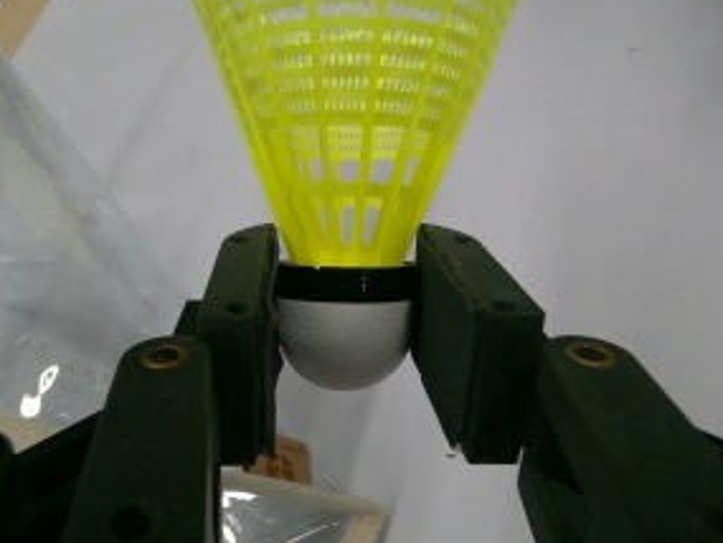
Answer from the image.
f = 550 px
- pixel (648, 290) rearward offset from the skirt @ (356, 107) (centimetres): 12.8
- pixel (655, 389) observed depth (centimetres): 7.1
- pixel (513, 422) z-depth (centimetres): 8.3
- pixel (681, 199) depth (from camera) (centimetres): 22.9
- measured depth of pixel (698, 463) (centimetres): 5.9
